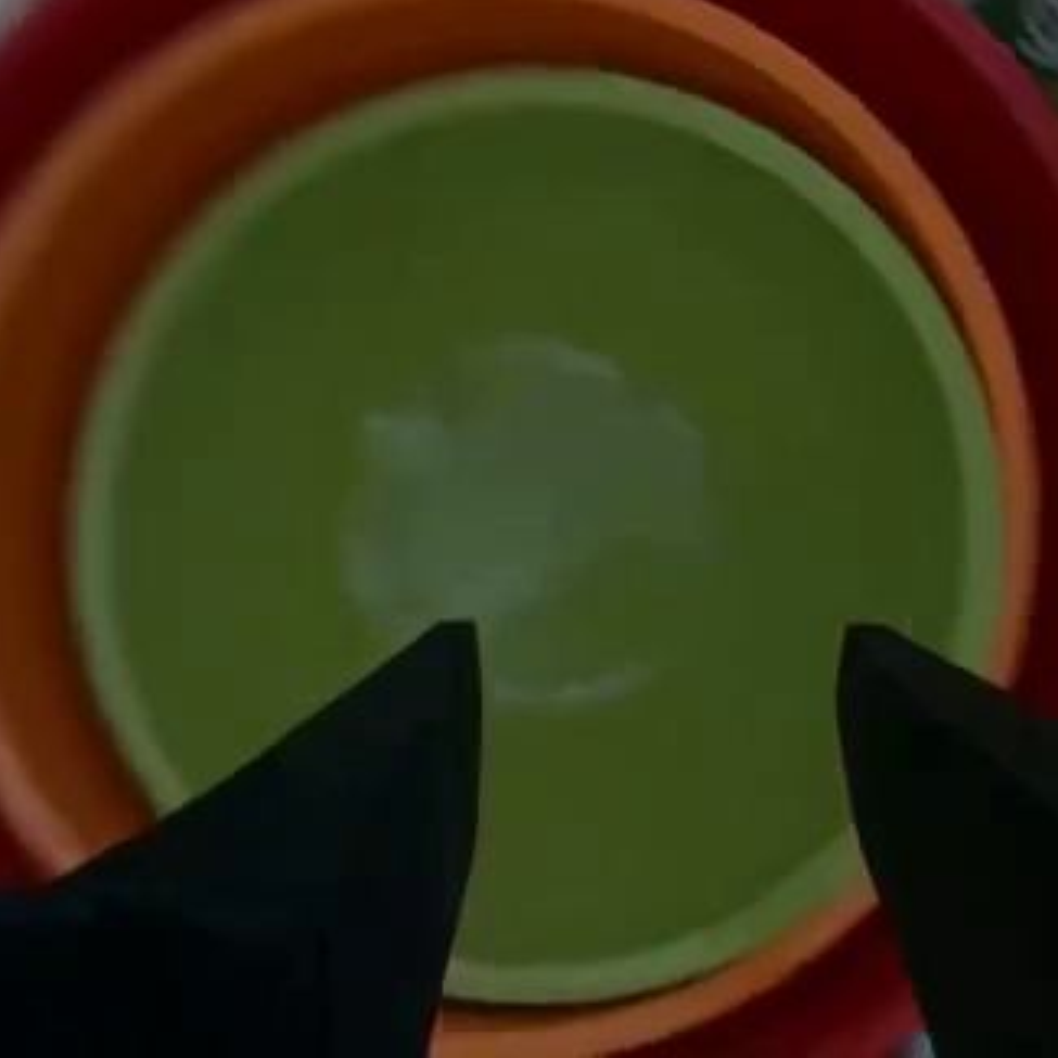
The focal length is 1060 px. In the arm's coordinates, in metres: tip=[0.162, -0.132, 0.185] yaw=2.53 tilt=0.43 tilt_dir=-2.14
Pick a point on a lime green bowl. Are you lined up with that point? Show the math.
Lime green bowl: pixel (532, 506)
Where the gripper would land: (608, 594)
Error right in the image ≈ -0.019 m
Error up in the image ≈ 0.022 m
Image right, in the arm's axes = (cos(yaw), sin(yaw)) = (cos(2.53), sin(2.53)) = (-0.819, 0.574)
Image up, in the arm's axes = (-sin(yaw), cos(yaw)) = (-0.574, -0.819)
Move = error right × image right + error up × image up = -0.019 × (-0.819, 0.574) + 0.022 × (-0.574, -0.819) = (0.003, -0.029) m
Goal = tip + move = (0.162, -0.132) + (0.003, -0.029) = (0.165, -0.161) m
Length of the move = √(0.003² + (-0.029)²) = 0.029 m
Lined up (within 0.02 m)? 0.029 ≥ 0.02, so no
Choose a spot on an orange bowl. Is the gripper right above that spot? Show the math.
Orange bowl: pixel (40, 375)
Where the gripper would land: (608, 594)
Error right in the image ≈ -0.120 m
Error up in the image ≈ 0.047 m
Image right, in the arm's axes = (cos(yaw), sin(yaw)) = (cos(2.53), sin(2.53)) = (-0.819, 0.574)
Image up, in the arm's axes = (-sin(yaw), cos(yaw)) = (-0.574, -0.819)
Move = error right × image right + error up × image up = -0.120 × (-0.819, 0.574) + 0.047 × (-0.574, -0.819) = (0.071, -0.107) m
Goal = tip + move = (0.162, -0.132) + (0.071, -0.107) = (0.233, -0.239) m
Length of the move = √(0.071² + (-0.107)²) = 0.128 m
Lined up (within 0.02 m)? 0.128 ≥ 0.02, so no
